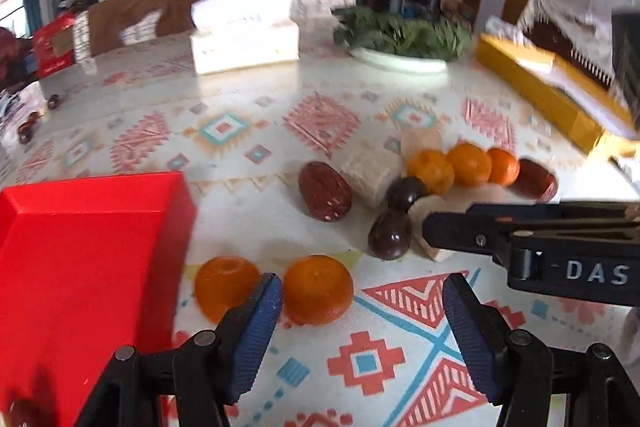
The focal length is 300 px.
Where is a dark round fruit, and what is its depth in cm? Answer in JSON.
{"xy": [389, 236], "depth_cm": 15.9}
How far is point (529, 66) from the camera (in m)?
0.508
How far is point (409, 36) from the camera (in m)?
0.357
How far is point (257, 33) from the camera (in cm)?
31.2
